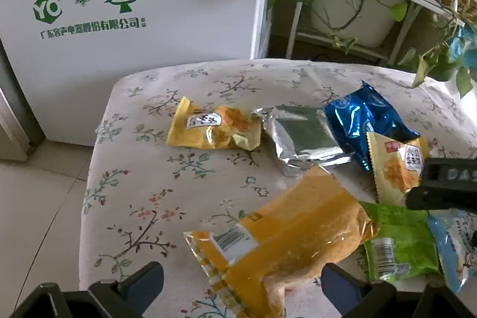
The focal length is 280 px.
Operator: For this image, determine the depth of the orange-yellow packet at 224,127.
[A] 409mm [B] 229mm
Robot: B
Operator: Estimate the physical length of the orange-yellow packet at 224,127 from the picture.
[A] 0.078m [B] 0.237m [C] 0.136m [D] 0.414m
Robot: A
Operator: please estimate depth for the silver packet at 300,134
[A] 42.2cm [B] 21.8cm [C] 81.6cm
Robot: B
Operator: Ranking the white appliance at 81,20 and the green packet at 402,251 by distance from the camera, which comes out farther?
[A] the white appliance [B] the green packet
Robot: A
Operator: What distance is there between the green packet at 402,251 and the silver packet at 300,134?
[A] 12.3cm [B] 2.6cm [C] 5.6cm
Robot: A
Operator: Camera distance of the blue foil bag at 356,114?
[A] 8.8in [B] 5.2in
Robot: A
